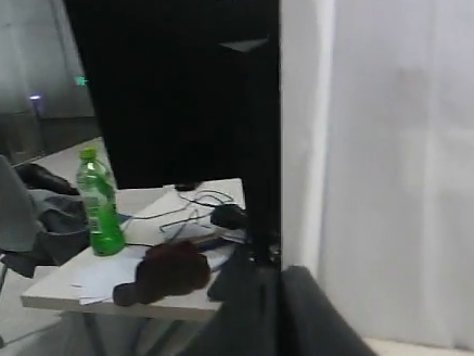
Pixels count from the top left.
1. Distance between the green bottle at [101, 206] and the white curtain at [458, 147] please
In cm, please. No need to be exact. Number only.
77
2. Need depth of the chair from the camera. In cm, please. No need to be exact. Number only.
196
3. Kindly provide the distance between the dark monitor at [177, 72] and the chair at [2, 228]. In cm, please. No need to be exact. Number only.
139
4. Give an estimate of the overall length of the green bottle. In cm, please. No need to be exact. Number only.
23
